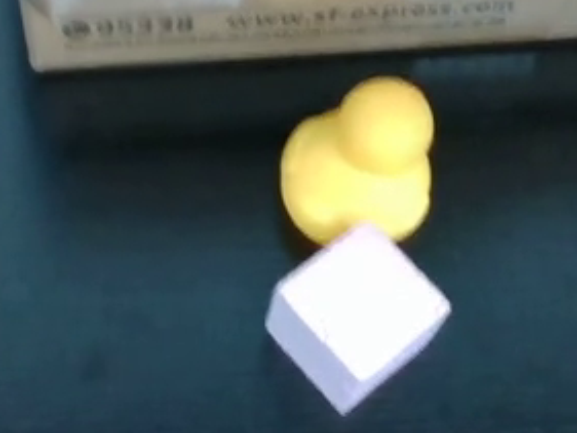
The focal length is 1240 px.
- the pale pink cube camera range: 34.9 cm
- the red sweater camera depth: No red sweater in this image
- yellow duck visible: True
